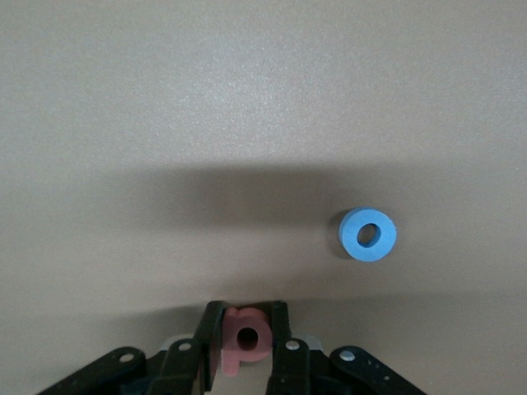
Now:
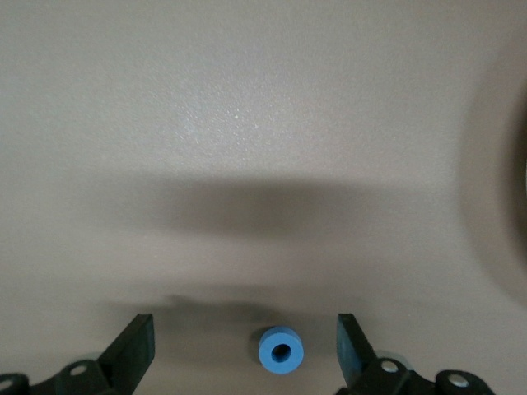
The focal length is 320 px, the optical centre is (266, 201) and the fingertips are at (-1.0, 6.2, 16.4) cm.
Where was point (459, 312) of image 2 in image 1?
out of view
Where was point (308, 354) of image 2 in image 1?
[401, 232]
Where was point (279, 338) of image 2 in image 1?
[364, 216]
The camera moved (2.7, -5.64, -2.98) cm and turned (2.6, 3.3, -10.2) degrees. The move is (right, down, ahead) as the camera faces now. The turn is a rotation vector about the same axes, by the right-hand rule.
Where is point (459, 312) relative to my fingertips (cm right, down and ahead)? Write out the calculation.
In image 1: out of view, so can't triangulate
Depth ≈ 18.9 cm
Right of the camera ≈ 11.5 cm
Down from the camera ≈ 6.7 cm
Offset = (right, down, depth) - fingertips = (11.5, 6.7, 18.9) - (-1.0, 6.2, 16.4) = (12.5, 0.5, 2.5) cm
Would the fingertips close on that exact spot? no
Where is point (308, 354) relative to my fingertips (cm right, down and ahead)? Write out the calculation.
In image 1: (401, 232)
Lens distortion: small
Corrected for the turn = (401, 232) rotated by (-2.6, -3.3, 10.2) degrees = (372, 267)
Parallax in y = 267 - 354 = -87 px
Pixels from centre = 267 - 201 = 66 px
Depth = (focal length · move down - pixels from centre · move ahead) / parallax = (320 · (-5.64) - 66 · (-2.98)) / (-87) = (-1804.8 - (-196.68)) / (-87) = -1608.12 / (-87) = 18.5 cm
Right of the camera = (x - centre x) · depth / focal length = (308 - 266) · 18.5 / 320 = 2.4 cm
Down from the camera = (y - centre y) · depth / focal length = (354 - 201) · 18.5 / 320 = 8.8 cm
Offset = (right, down, depth) - fingertips = (2.4, 8.8, 18.5) - (-1.0, 6.2, 16.4) = (3.4, 2.6, 2.1) cm
Would the fingertips close on that exact spot? no
